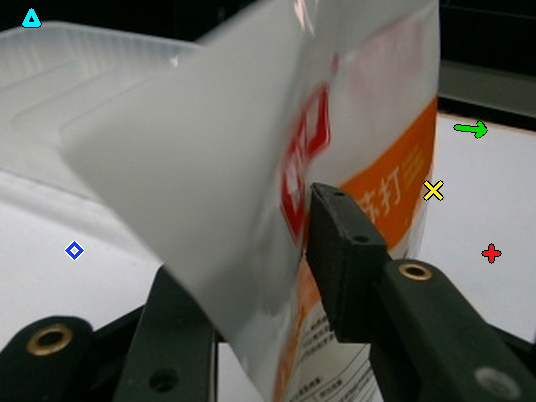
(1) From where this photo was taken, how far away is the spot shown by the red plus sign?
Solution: 272 mm
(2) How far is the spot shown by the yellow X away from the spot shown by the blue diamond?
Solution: 296 mm
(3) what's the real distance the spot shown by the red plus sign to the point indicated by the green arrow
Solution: 209 mm
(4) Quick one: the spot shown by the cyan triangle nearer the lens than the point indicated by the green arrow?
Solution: no
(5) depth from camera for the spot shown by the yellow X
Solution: 330 mm
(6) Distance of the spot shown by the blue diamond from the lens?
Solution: 247 mm
